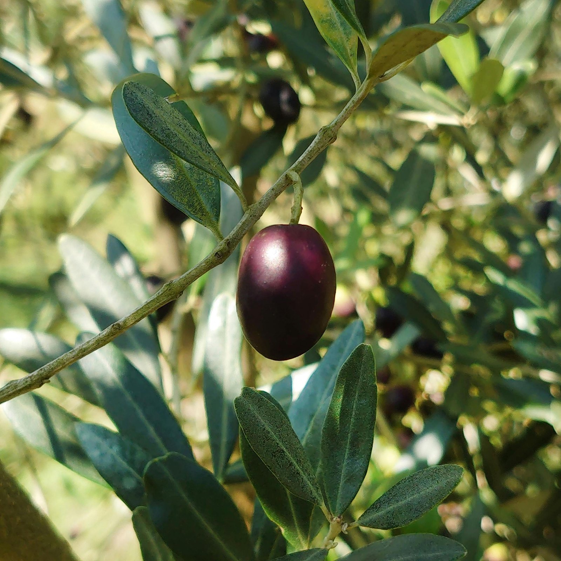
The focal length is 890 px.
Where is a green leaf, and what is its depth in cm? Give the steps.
Location: (217, 277)
Endpoints: (196, 375), (234, 193)
Size in the image = √((234 − 196)² + (375 − 193)²) = 186 px
True size ≈ 4.3 cm
Depth = focal length × true size ÷ size in the image = 890 × 4.3 ÷ 186 = 20.6 cm
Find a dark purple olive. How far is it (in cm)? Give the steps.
Location: (285, 290)
Endpoints: (279, 359), (292, 225)
Size in the image = √((292 − 279)² + (359 − 225)²) = 135 px
True size ≈ 2.1 cm
Depth = focal length × true size ÷ size in the image = 890 × 2.1 ÷ 135 = 13.8 cm
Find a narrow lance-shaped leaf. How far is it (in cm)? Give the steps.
Location: (223, 379)
Endpoints: (221, 478), (224, 293)
Size in the image = √((224 − 221)² + (478 − 293)²) = 185 px
True size ≈ 3.7 cm
Depth = focal length × true size ÷ size in the image = 890 × 3.7 ÷ 185 = 17.8 cm
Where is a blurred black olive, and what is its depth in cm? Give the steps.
Location: (153, 290)
Endpoints: (151, 275), (165, 318)
Size in the image = √((165 − 151)² + (318 − 275)²) = 45 px
True size ≈ 1.4 cm
Depth = focal length × true size ÷ size in the image = 890 × 1.4 ÷ 45 = 27.7 cm
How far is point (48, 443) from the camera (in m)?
0.167
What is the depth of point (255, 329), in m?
0.138
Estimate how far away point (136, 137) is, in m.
0.149
